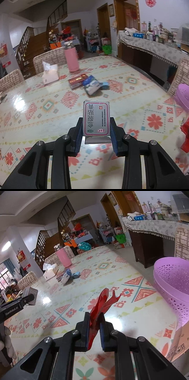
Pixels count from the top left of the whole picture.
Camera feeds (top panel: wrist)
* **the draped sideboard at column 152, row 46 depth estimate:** 87.3 centimetres
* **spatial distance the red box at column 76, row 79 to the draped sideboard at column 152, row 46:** 112.1 centimetres
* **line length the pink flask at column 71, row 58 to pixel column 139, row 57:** 138.7 centimetres
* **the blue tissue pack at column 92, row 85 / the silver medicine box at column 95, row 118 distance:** 21.3 centimetres
